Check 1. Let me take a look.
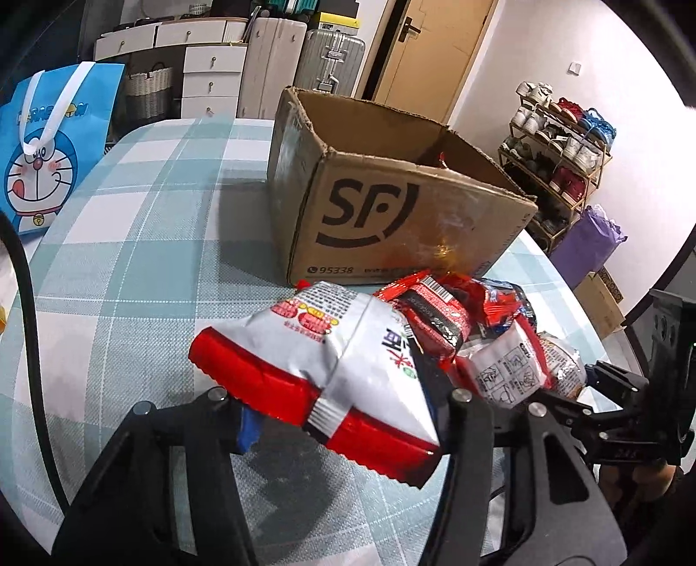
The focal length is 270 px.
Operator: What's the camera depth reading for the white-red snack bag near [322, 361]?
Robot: Around 3.0 in.
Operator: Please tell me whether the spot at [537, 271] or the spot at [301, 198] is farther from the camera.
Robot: Probably the spot at [537, 271].
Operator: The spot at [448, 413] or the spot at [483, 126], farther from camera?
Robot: That's the spot at [483, 126].
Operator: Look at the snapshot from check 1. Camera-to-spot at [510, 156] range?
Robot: 80.2 in or so.
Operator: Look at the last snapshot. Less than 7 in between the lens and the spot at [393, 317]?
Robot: yes
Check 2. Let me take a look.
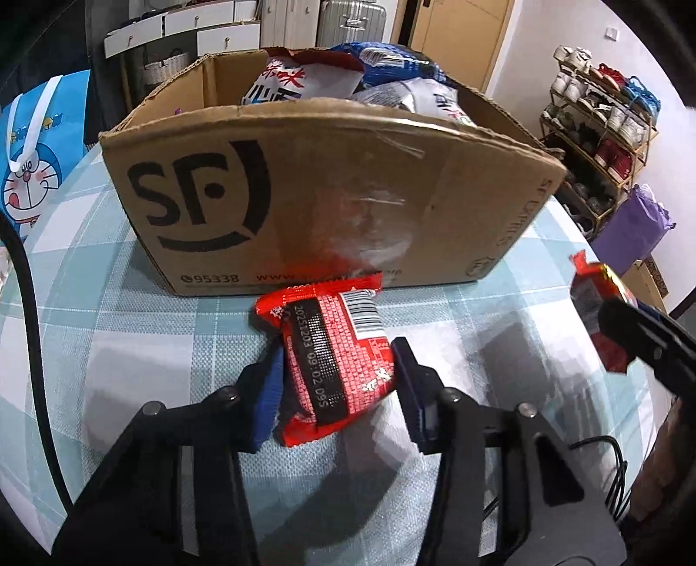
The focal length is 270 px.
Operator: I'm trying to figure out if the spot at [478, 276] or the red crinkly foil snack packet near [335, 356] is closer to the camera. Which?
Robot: The red crinkly foil snack packet near [335, 356] is nearer.
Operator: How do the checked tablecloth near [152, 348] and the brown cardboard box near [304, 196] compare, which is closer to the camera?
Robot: I'd say the brown cardboard box.
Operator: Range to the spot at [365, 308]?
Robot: 4.7 in from the camera.
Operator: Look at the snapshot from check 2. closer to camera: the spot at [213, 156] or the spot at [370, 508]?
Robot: That would be the spot at [213, 156].
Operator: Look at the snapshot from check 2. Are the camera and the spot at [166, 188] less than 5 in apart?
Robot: yes
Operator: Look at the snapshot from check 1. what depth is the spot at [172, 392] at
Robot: It's roughly 5.1 in from the lens.
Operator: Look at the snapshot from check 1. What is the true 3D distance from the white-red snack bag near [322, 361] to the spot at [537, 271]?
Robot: Just about 19.2 in.
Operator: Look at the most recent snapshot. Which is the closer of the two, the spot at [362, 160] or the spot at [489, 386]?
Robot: The spot at [362, 160] is closer.
